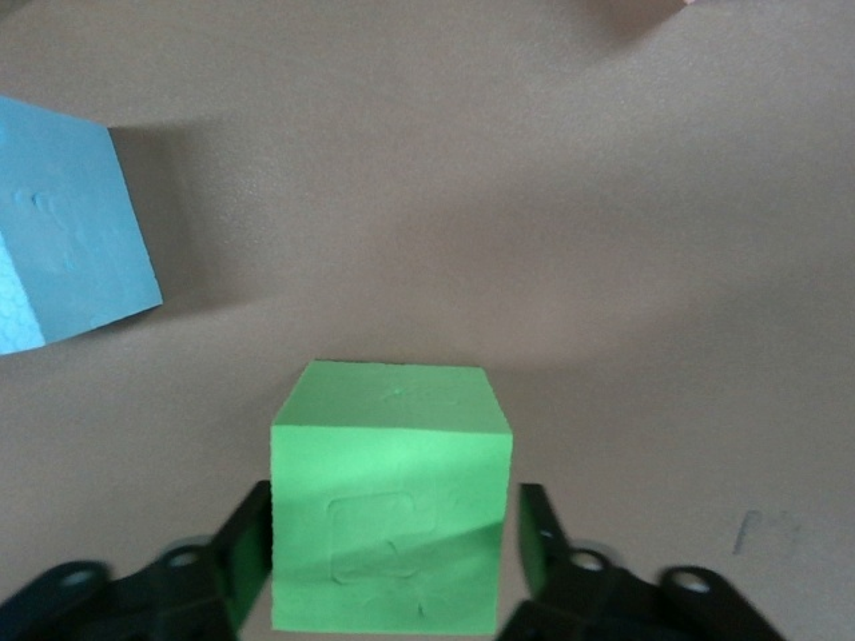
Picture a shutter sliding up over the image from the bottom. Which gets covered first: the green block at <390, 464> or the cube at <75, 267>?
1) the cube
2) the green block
2)
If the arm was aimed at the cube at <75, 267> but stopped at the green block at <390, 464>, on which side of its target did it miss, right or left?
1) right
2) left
1)
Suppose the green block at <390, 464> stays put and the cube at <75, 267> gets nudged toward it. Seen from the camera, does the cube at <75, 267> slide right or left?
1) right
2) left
1)
